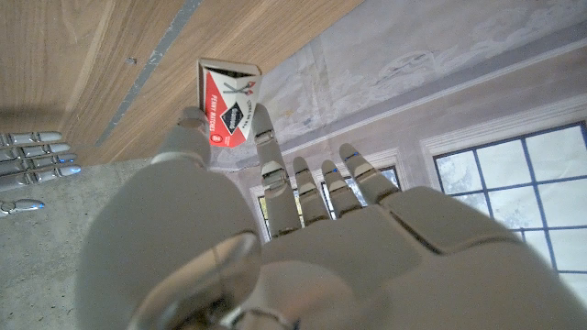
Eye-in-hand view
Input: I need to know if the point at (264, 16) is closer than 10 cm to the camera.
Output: No.
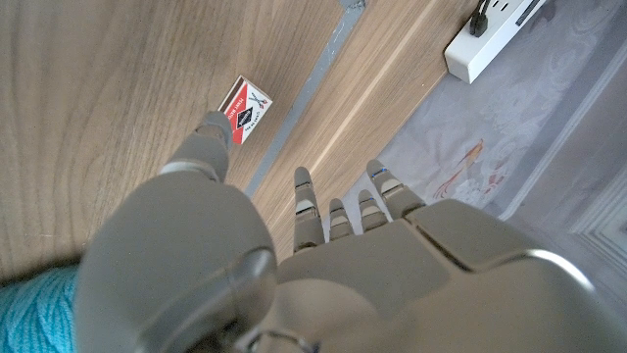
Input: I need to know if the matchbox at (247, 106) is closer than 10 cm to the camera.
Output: No.
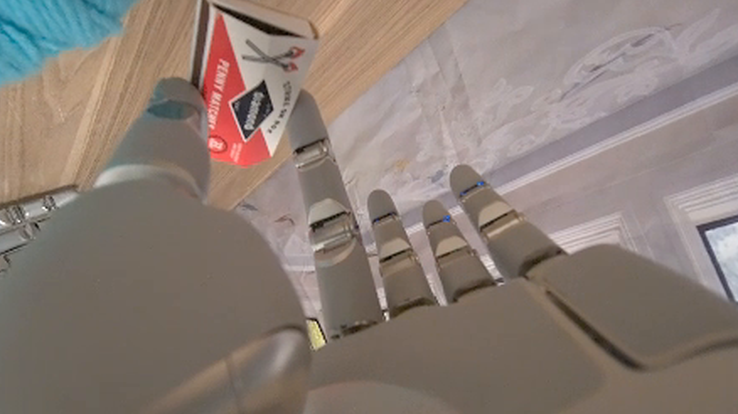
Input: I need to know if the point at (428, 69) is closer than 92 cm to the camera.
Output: Yes.
